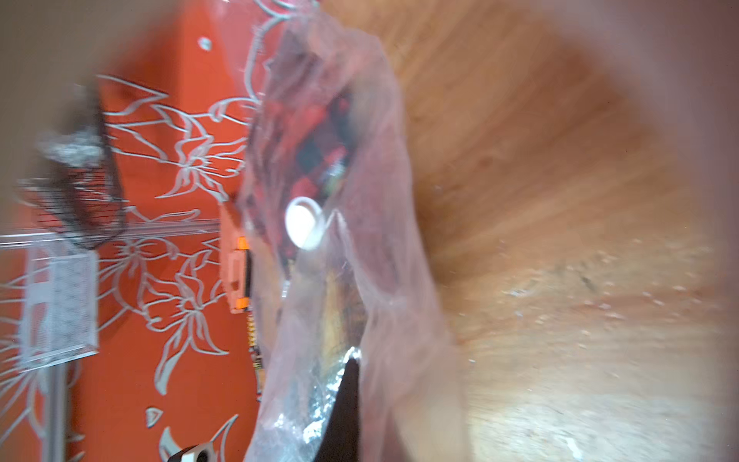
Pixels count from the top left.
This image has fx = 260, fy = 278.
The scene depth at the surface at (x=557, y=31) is 16.3 centimeters.
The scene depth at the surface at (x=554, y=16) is 16.3 centimeters.
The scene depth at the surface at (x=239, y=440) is 72.4 centimeters.
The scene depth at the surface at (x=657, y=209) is 13.5 centimeters.
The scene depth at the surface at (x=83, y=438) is 59.0 centimeters.
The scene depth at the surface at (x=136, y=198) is 69.6 centimeters.
